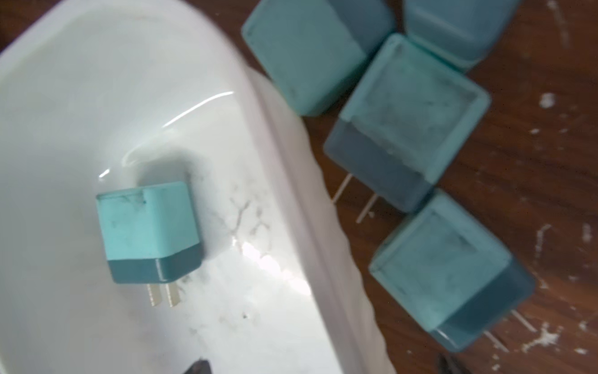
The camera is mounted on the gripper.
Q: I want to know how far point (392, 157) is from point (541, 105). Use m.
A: Around 0.061 m, point to point.
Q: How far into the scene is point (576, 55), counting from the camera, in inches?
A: Its depth is about 4.2 in.
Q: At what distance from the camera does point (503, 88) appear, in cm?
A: 11.7 cm, roughly.
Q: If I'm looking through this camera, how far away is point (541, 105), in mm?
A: I'd say 113 mm.
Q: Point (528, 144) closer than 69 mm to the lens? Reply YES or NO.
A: NO
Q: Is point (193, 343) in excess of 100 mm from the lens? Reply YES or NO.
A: YES
